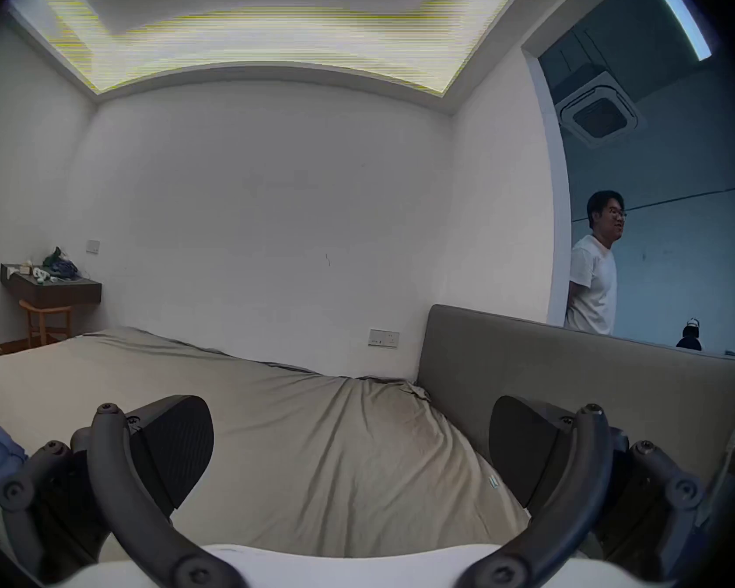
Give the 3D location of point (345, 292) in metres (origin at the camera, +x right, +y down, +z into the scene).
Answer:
(-0.122, -0.006, 1.407)

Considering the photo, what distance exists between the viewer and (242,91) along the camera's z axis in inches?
47.13

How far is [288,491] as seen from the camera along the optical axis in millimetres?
479

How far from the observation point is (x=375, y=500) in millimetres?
503

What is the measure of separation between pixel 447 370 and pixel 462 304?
0.34m

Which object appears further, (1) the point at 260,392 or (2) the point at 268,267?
(2) the point at 268,267

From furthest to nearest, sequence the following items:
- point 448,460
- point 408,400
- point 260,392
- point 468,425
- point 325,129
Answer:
1. point 325,129
2. point 408,400
3. point 260,392
4. point 468,425
5. point 448,460

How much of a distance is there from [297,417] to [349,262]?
34.18 inches

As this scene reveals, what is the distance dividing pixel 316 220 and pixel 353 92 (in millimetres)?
981

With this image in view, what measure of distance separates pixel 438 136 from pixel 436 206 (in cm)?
53.2

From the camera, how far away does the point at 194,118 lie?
1148 mm

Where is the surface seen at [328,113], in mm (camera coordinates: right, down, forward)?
(-236, -1163, 1321)

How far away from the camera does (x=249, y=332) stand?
131.9 centimetres

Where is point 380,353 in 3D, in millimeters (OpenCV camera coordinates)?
(82, 354, 1464)

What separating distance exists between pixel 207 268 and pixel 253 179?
597 millimetres

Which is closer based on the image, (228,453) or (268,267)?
(228,453)

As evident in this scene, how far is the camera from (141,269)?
1.16m

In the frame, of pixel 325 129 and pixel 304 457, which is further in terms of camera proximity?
pixel 325 129

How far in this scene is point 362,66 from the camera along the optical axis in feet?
3.80

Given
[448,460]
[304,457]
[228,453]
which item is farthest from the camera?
[448,460]

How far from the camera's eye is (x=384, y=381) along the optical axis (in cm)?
143.2

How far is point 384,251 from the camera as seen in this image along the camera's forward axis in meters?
1.43

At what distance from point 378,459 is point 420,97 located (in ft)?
6.58
